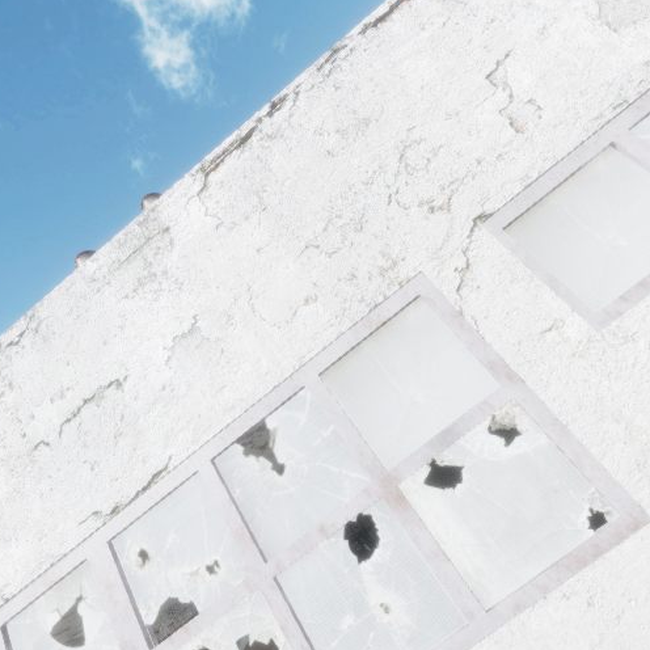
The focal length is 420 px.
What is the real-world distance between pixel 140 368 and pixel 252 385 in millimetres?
1319

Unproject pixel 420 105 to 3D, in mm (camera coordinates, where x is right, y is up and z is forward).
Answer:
(946, 2151, 4340)

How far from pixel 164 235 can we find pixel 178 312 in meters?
1.00

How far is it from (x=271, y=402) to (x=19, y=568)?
3.09m

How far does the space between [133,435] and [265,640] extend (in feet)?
25.8

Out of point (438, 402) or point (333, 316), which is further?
point (438, 402)

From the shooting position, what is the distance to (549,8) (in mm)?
4227

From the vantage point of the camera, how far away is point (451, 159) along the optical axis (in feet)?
13.2

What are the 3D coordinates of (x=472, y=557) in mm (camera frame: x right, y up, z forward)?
(6726, -10631, 18066)

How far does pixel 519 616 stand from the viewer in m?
2.69

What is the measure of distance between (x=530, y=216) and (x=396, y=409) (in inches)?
365

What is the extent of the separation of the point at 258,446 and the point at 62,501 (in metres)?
6.41

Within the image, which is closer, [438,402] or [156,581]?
[156,581]

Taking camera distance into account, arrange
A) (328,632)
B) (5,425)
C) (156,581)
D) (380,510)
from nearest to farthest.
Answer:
(5,425) → (328,632) → (156,581) → (380,510)

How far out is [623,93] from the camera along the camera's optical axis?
3711 millimetres

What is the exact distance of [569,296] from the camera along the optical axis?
3.33 metres

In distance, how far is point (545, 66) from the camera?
404cm

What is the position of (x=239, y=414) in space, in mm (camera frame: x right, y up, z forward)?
(-796, -846, 3862)

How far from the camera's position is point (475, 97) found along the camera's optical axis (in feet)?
13.7

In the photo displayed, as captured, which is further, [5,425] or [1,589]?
[5,425]

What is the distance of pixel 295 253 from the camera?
13.9ft

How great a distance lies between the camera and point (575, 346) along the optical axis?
316 centimetres

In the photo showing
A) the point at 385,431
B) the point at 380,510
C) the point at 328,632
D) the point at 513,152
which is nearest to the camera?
the point at 513,152
